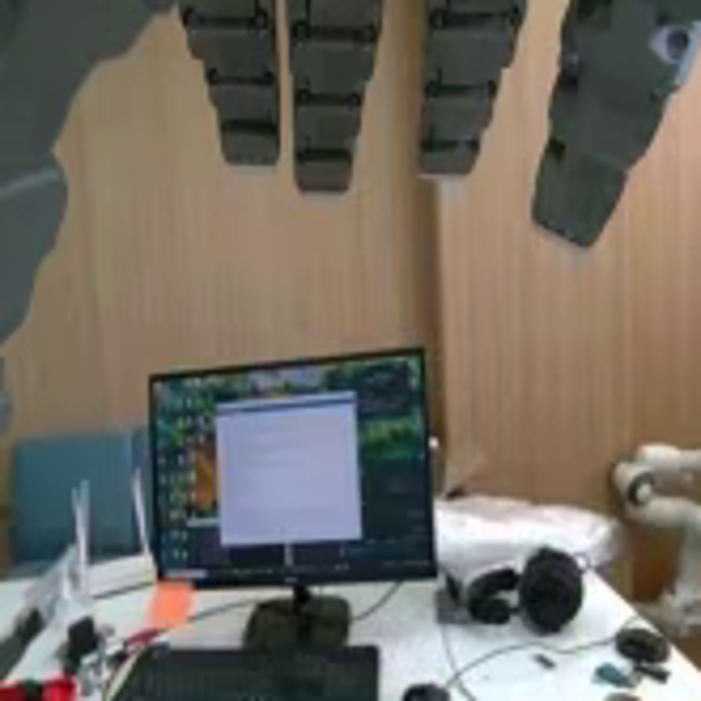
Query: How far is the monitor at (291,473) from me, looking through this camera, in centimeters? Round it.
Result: 110
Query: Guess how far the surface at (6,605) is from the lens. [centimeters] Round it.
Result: 133
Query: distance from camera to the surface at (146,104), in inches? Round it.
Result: 107
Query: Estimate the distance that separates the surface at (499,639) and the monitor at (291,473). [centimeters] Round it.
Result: 44
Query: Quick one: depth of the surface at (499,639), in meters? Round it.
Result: 1.04
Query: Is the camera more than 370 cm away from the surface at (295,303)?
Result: No.
